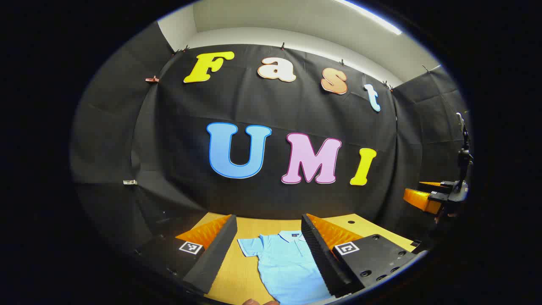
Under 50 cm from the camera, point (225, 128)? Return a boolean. False
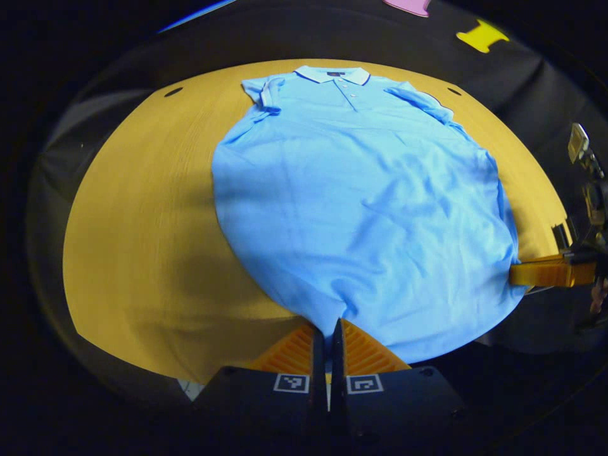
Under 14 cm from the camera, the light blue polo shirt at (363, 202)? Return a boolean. False
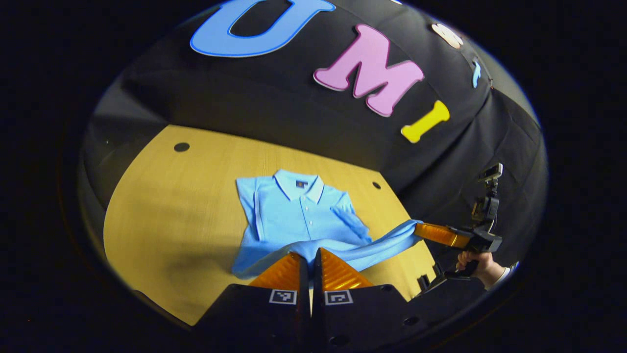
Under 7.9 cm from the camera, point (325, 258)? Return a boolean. False
